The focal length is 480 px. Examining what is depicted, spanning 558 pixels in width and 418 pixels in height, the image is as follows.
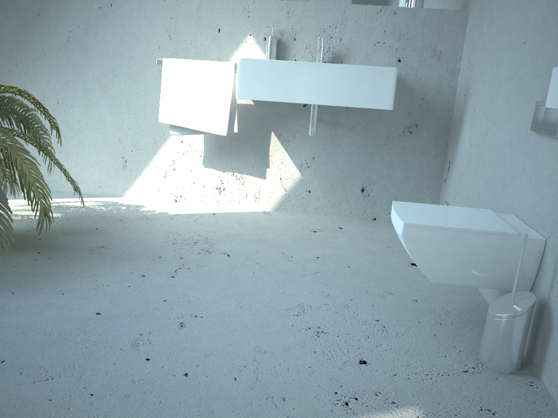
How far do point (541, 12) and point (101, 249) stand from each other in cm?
200

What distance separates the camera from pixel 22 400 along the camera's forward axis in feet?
3.93

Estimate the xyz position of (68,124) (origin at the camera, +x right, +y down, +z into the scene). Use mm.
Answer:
(-1322, -532, 3034)

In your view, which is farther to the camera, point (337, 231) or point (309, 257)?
point (337, 231)

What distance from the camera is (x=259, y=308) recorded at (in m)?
1.75

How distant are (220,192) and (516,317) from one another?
199cm

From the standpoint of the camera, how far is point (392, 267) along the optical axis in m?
2.23

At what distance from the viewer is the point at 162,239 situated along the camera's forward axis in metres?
2.40

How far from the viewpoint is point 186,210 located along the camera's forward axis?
2.92 metres

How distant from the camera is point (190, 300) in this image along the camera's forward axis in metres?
1.78

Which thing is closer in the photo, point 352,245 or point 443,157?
point 352,245

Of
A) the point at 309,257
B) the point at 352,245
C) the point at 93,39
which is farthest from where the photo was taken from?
the point at 93,39

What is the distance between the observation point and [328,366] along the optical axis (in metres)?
1.43

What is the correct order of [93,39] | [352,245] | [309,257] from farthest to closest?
[93,39]
[352,245]
[309,257]

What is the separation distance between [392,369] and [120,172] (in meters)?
2.24

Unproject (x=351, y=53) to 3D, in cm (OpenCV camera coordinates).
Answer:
(41, -88, 274)

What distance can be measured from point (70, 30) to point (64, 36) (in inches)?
2.3

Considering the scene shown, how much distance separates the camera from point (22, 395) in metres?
1.21

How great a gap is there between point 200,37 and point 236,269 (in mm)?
1476

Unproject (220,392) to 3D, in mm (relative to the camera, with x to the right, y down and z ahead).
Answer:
(-154, 485, 1279)

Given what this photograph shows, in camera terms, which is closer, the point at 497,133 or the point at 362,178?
the point at 497,133

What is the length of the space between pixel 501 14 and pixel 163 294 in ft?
6.01

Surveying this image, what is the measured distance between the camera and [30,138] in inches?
87.4
